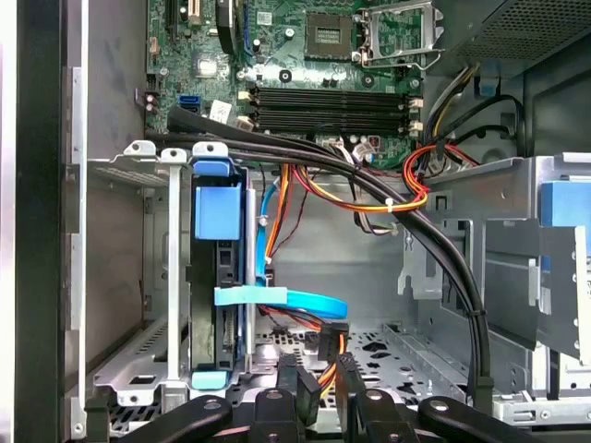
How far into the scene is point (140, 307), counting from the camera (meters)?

0.311 meters

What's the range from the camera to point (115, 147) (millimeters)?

261 millimeters

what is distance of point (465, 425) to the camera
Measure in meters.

0.098 meters

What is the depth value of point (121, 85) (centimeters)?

26.8 centimeters

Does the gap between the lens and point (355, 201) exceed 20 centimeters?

Yes

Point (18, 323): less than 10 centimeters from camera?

No

